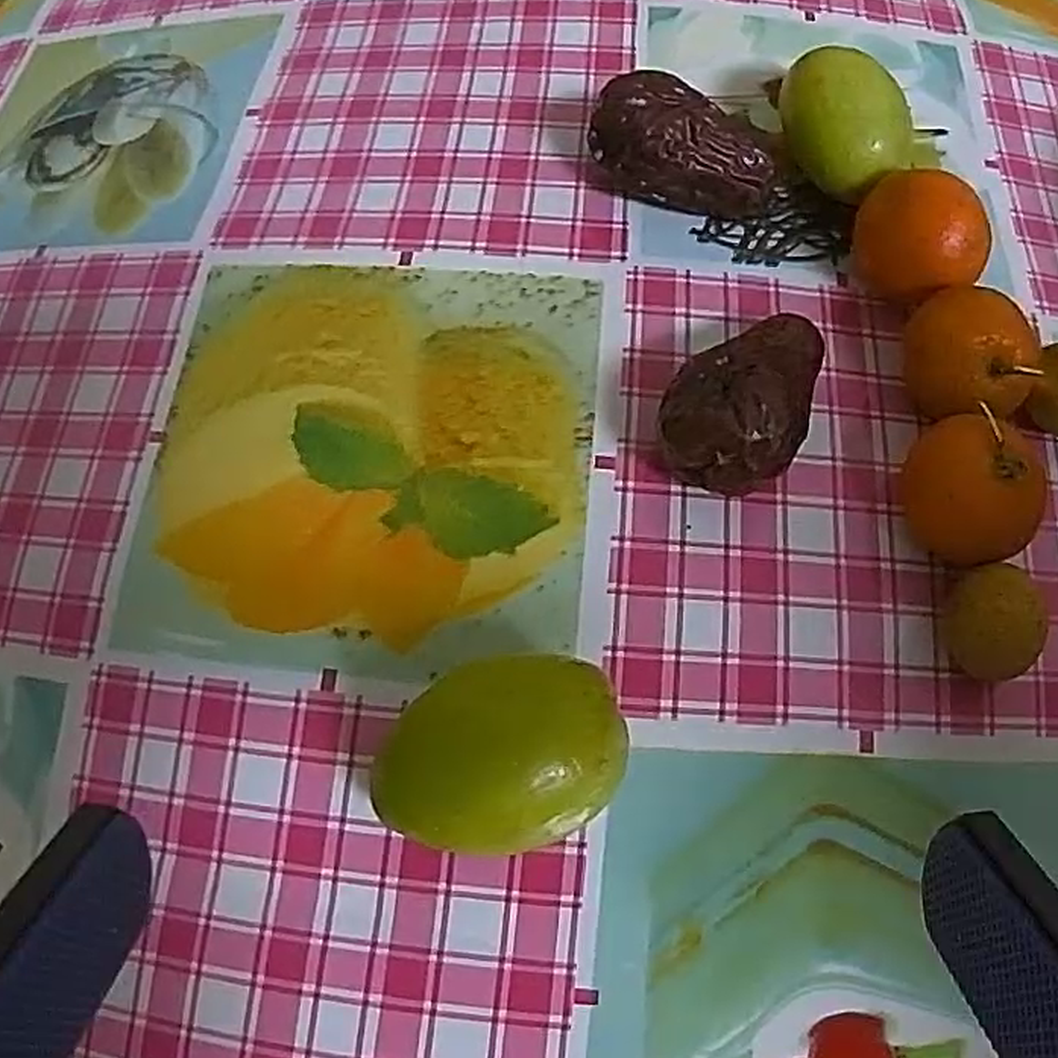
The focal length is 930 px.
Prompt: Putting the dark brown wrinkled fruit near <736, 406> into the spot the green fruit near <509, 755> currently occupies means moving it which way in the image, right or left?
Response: Left.

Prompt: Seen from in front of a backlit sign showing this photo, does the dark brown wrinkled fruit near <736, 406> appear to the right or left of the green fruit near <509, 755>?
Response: Right.

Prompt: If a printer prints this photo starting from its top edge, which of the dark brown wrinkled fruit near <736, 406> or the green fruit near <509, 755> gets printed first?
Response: The dark brown wrinkled fruit.

